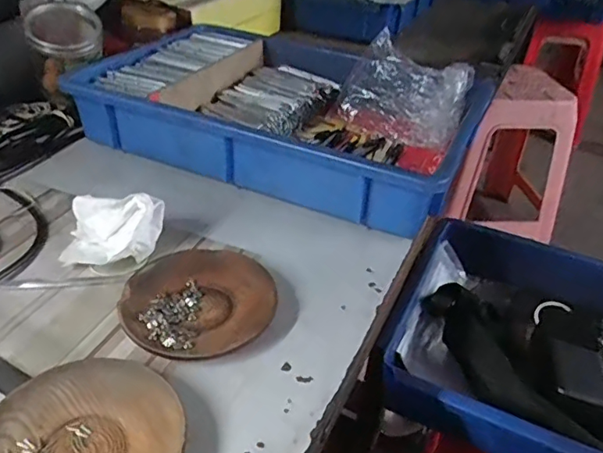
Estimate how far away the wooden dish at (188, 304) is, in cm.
41.2
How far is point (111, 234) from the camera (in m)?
0.435
